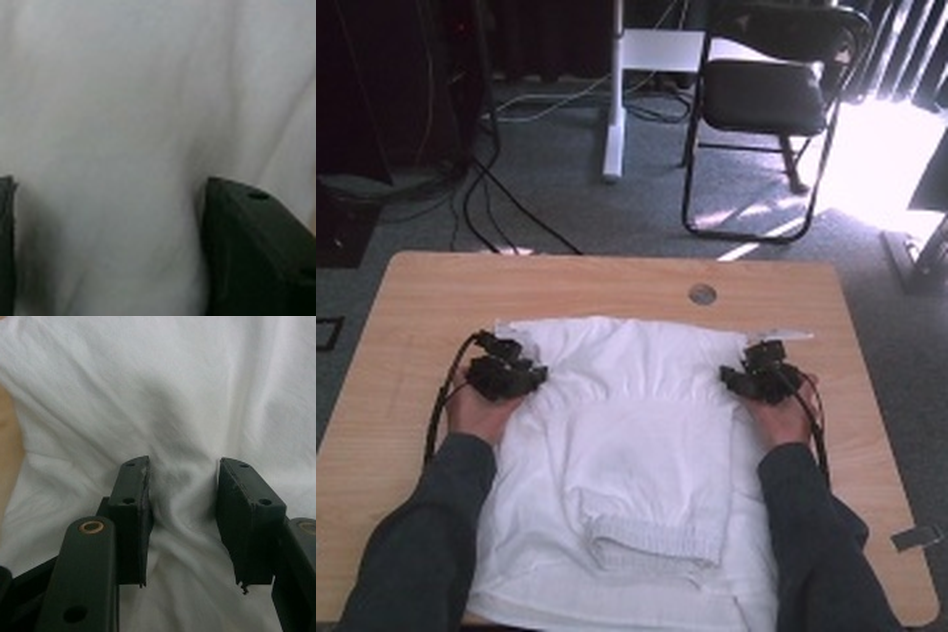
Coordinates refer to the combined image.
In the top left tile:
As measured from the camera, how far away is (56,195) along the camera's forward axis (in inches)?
4.03

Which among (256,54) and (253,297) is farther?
(256,54)

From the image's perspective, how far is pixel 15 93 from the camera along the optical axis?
0.388ft

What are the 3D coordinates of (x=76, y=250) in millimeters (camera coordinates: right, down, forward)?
(-13, 15, 96)

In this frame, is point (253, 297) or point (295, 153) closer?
point (253, 297)

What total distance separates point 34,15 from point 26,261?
62mm

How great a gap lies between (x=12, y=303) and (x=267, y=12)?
7.9cm

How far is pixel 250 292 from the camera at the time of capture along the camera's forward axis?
82 millimetres

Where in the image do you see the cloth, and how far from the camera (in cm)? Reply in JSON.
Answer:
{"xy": [106, 289], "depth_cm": 9.2}

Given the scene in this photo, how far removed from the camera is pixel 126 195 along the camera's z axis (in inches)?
3.91

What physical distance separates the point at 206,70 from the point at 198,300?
4.6 centimetres

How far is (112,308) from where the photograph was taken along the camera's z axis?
9.1 cm

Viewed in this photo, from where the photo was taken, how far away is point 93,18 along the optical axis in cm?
13.3

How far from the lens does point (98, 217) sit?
9.8cm

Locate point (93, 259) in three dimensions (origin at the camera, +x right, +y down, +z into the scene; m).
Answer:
(-0.011, 0.016, 0.095)

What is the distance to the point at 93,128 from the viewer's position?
0.362ft
